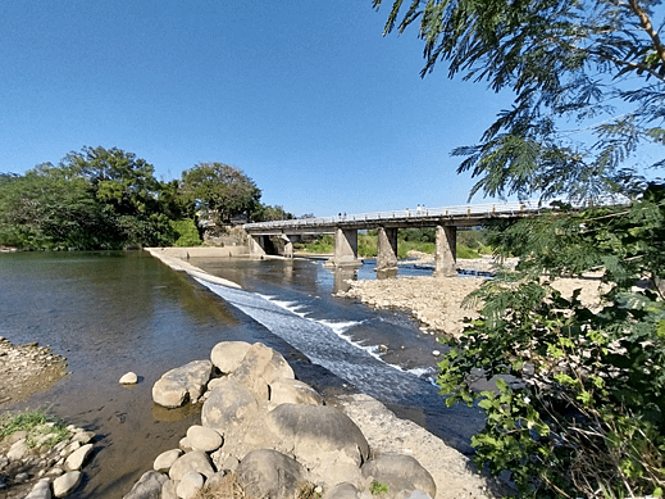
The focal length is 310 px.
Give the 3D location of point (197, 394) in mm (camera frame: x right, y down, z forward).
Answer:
(-2322, 2490, 5241)

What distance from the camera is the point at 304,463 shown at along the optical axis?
3.40 metres

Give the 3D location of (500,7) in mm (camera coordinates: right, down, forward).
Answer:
(1208, -1749, 2219)

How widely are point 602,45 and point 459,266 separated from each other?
102ft

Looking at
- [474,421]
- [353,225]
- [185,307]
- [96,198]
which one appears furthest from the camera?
[96,198]

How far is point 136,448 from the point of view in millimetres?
3993

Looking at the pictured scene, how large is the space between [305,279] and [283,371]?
1620 centimetres

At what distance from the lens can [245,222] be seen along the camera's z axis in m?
51.5

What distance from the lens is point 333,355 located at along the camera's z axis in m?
7.47

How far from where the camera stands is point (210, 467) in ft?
11.3

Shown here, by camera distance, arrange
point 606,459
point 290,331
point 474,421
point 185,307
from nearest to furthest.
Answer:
1. point 606,459
2. point 474,421
3. point 290,331
4. point 185,307

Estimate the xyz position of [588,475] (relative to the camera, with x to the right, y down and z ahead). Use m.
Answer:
(1.70, 1.50, 2.10)

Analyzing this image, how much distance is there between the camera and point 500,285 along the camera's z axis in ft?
8.19

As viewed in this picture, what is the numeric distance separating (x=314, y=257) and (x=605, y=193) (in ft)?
129

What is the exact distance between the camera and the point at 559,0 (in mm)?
2332

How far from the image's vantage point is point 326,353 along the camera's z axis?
7613mm

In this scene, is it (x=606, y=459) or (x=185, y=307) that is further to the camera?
(x=185, y=307)

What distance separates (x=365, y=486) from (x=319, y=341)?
5357 millimetres

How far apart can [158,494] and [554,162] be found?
186 inches

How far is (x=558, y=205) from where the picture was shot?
231cm

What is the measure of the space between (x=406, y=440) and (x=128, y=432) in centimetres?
386

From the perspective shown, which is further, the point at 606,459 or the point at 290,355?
the point at 290,355

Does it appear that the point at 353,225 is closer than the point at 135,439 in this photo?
No
